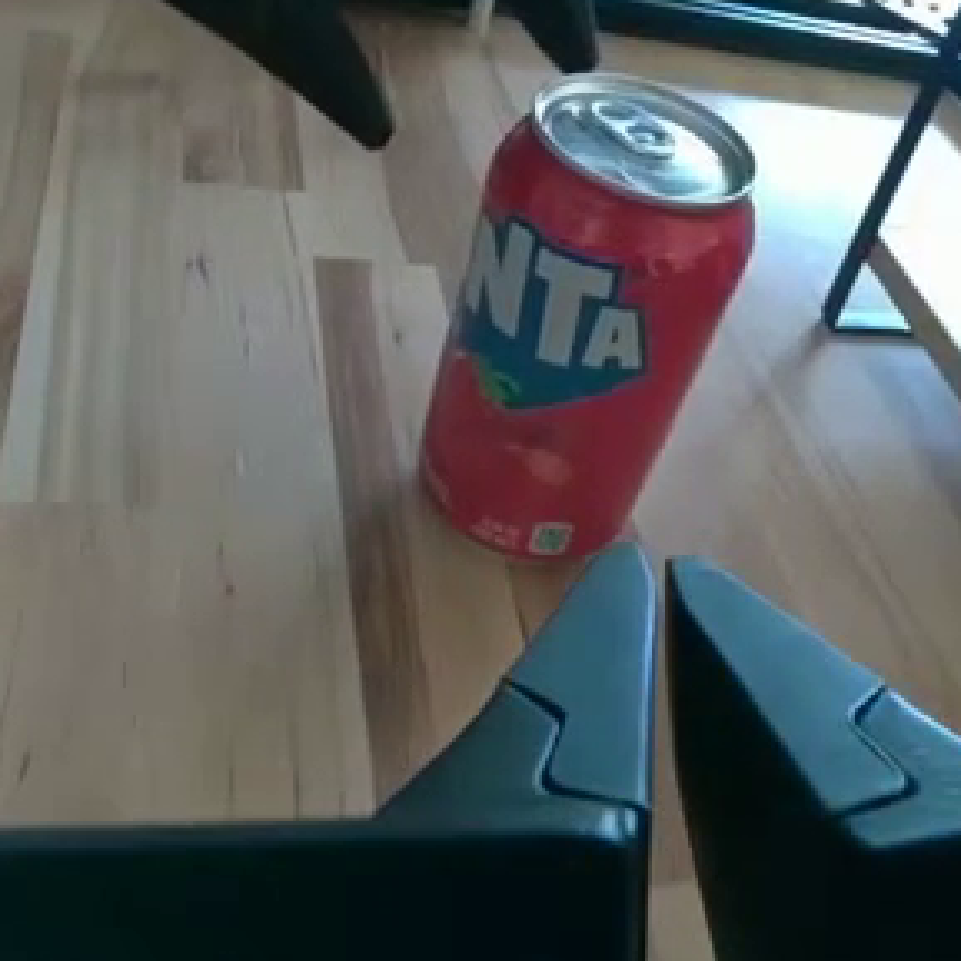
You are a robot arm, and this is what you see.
(1) how wide would u say the can near (586,310) is
[cm] Reply in plain English.
Solution: I'd estimate 6.2 cm.
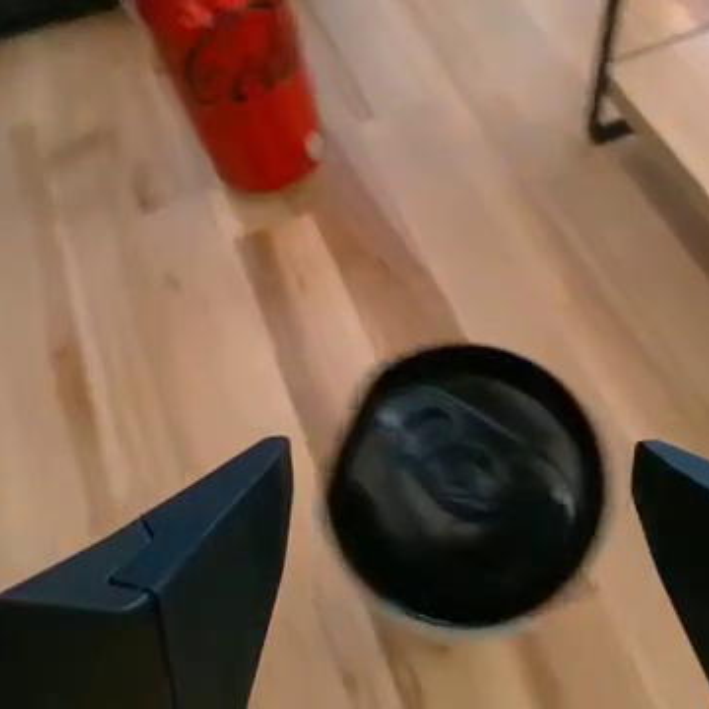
(2) how wide would u say the dark-topped can near (463,483) is
[cm] Reply in plain English.
Solution: I'd estimate 4.9 cm.
